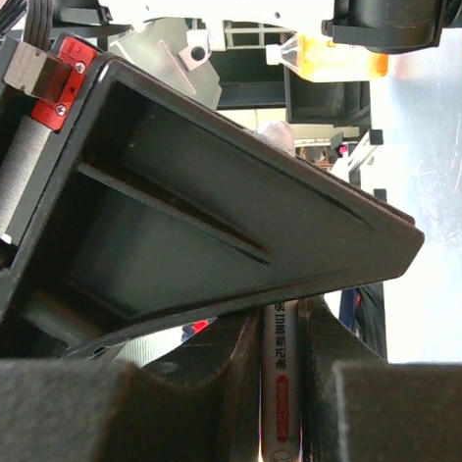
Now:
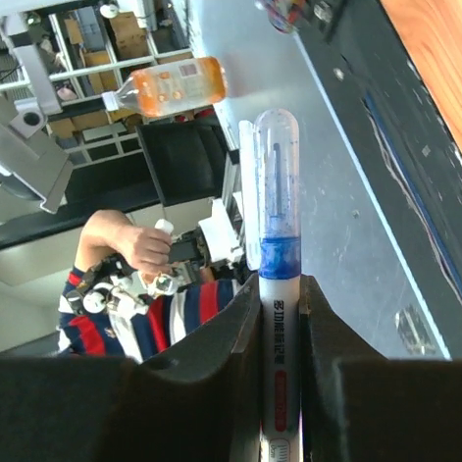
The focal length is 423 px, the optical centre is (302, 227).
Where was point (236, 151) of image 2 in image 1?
[379, 131]
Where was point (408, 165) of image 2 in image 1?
out of view
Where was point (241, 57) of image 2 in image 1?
[417, 52]
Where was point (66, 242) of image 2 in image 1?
hidden
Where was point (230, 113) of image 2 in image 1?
[383, 91]
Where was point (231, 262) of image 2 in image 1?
hidden
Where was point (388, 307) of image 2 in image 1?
out of view
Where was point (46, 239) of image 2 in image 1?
hidden
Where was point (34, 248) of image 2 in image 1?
hidden
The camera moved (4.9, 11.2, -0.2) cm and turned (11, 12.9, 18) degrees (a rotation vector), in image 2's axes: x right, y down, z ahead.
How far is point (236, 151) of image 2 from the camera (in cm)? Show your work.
In image 1: (379, 131)
Lens distortion: small
Without the rotation = (379, 131) rotated by (-11, -12.9, -18) degrees = (264, 210)
Disparity in y = 210 - 151 = 59 px
Pixels from centre = 210 - 227 = -17 px
Depth = (focal length * move down - pixels from centre * move ahead) / disparity = (423 * 11.2 - (-17) * (-0.2)) / 59 = (4737.6 - 3.4) / 59 = 4734.2 / 59 = 80.2 cm
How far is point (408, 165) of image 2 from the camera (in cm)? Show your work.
In image 1: out of view, so can't triangulate
Estimated depth: about 33.1 cm
